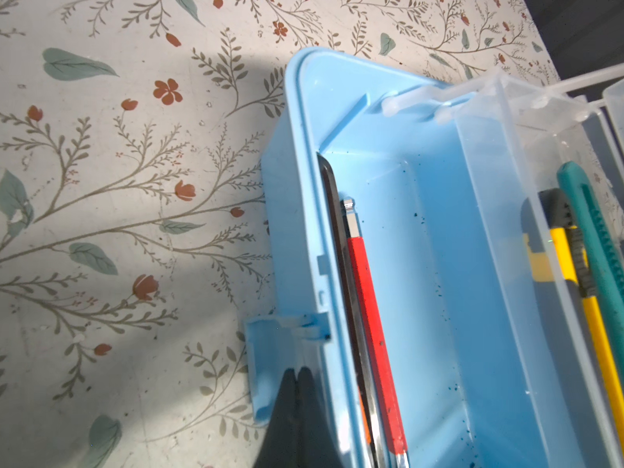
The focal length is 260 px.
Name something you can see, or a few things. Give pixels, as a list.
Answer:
- case latch [265,365]

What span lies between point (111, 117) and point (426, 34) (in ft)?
1.070

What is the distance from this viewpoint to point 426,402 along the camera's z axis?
182 millimetres

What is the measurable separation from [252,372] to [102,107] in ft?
0.519

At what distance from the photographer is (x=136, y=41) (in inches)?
6.06

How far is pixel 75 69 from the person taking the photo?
13.6 centimetres

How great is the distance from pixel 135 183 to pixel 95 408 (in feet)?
0.334

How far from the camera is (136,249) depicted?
0.131 meters

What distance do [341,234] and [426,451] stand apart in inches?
5.68

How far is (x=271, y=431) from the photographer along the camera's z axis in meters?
0.066

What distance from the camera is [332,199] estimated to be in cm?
16.3

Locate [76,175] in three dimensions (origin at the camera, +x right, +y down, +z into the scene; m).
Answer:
(-0.119, -0.028, 0.126)

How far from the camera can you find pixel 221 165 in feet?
0.530

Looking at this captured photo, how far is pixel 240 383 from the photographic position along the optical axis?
0.141 meters

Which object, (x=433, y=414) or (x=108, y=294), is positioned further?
(x=433, y=414)

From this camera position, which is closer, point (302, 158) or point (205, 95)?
point (302, 158)

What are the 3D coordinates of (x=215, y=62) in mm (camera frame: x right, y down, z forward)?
(-66, -109, 175)

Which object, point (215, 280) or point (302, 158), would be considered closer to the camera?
point (302, 158)
